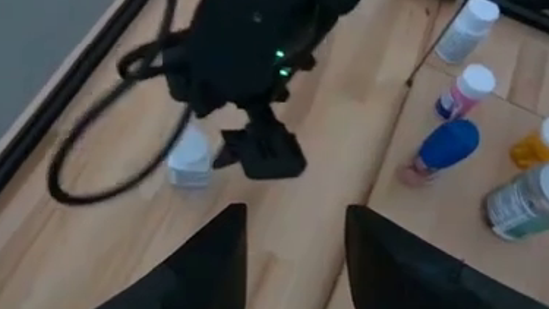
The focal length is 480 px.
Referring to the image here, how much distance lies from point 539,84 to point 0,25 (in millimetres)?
1678

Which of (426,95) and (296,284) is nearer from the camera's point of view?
(296,284)

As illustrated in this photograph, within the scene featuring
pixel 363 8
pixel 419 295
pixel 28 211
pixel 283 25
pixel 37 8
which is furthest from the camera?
pixel 37 8

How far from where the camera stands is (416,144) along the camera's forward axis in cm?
59.2

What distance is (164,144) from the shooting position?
585 millimetres

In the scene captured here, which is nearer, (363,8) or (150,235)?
(150,235)

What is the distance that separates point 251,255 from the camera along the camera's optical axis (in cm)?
54.7

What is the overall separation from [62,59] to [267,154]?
4.824 ft

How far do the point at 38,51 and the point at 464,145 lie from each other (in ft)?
5.063

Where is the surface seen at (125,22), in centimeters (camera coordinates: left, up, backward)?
(20.8, 18.3, -64.8)

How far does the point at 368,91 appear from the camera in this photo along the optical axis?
2.189 feet

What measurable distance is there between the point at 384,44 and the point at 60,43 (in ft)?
4.343

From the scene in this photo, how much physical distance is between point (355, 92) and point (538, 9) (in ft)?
1.152

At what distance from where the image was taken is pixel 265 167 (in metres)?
0.371

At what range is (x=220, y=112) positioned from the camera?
2.034 ft

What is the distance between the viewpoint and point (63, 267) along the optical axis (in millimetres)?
509

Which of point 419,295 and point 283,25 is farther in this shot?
point 283,25

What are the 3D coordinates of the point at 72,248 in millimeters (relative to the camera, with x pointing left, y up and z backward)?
(224, -104, -519)

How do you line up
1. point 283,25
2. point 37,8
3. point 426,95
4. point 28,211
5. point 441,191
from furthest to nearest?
point 37,8 → point 426,95 → point 441,191 → point 28,211 → point 283,25

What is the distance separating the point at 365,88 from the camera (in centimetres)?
66.9

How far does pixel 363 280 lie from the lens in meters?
0.094

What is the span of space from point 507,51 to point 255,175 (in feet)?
1.810

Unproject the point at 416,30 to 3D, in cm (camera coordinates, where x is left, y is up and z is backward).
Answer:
(-21.7, 19.1, -72.9)
